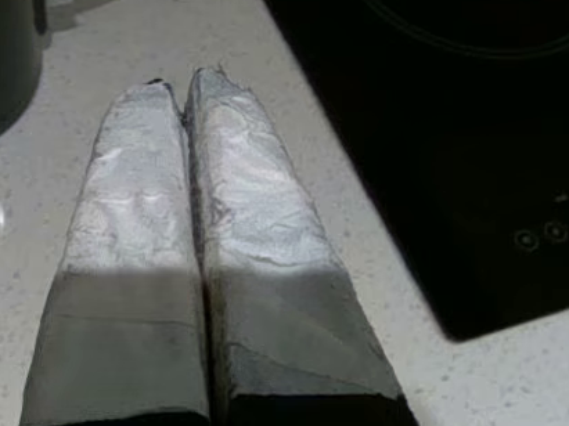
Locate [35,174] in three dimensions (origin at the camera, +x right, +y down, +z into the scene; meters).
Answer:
(-0.146, -0.022, 0.516)

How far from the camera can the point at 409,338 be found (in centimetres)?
51.1

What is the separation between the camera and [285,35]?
595 millimetres

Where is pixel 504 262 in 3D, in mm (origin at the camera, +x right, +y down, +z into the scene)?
(118, 26, 541)

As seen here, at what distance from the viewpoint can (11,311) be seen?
0.47 metres

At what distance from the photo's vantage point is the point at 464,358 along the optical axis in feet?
1.68

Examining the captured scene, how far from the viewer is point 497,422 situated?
19.60 inches

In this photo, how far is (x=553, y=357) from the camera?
522 mm

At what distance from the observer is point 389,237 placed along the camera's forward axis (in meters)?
0.54

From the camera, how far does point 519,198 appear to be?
0.56m

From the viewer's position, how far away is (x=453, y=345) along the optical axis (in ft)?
1.69
